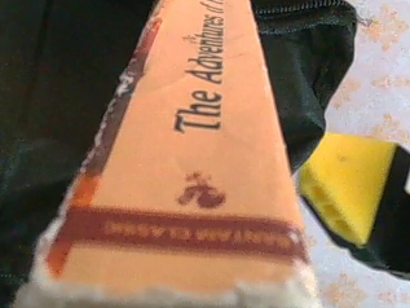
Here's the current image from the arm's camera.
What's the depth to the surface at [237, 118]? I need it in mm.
73mm
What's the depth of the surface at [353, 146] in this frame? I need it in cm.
26.3cm
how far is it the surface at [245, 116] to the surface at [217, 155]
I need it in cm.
1.1cm
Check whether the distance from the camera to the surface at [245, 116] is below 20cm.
yes
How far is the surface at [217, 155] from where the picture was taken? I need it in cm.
6.5cm
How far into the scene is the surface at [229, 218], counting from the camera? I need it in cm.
5.7cm
